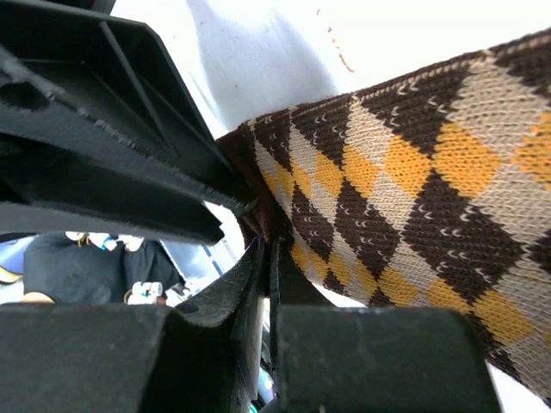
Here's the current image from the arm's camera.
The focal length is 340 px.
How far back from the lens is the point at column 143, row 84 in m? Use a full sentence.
The distance between the camera and the point at column 143, row 84 comes out to 0.127 m.
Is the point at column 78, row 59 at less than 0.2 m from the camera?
yes
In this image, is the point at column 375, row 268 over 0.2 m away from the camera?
no
